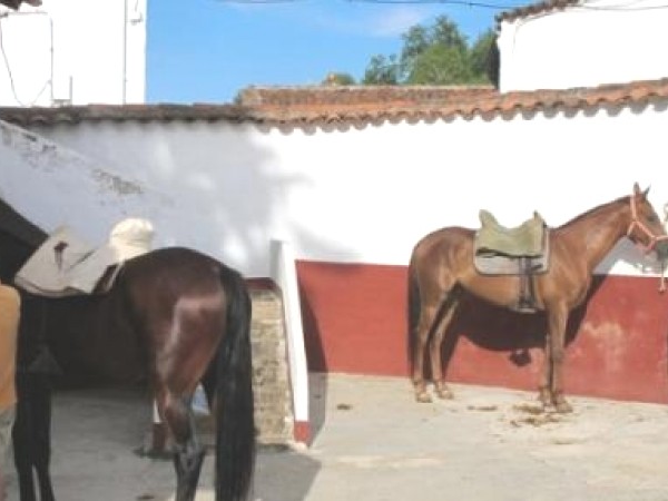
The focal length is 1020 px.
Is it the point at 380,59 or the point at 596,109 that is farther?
the point at 380,59

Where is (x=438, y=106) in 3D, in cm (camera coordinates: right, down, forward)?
(106, -148, 1054)

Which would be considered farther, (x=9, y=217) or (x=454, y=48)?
(x=454, y=48)

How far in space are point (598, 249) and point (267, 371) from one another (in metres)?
3.21

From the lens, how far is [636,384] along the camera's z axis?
9351mm

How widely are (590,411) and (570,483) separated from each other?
2.61 metres

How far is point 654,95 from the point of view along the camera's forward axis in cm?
926

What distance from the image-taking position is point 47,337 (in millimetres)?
5536

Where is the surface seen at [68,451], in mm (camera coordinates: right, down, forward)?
(-1896, 1437, 7196)

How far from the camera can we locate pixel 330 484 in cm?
646

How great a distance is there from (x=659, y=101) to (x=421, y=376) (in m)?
3.28

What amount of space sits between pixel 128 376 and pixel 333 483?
5.37ft

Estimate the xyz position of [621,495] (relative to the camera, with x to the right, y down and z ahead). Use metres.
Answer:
(1.72, 1.47, 6.22)

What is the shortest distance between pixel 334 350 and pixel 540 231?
2716mm

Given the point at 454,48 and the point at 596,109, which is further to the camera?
the point at 454,48

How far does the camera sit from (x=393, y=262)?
10.7 m

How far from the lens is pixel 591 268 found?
30.3 ft

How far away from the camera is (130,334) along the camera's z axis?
18.0ft

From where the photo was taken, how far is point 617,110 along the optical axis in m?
9.55

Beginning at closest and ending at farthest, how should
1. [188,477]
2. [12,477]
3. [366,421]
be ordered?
[188,477] → [12,477] → [366,421]

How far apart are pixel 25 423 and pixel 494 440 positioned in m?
3.87

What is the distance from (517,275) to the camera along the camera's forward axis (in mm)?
9263

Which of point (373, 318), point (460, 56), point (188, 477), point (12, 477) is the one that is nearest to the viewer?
point (188, 477)
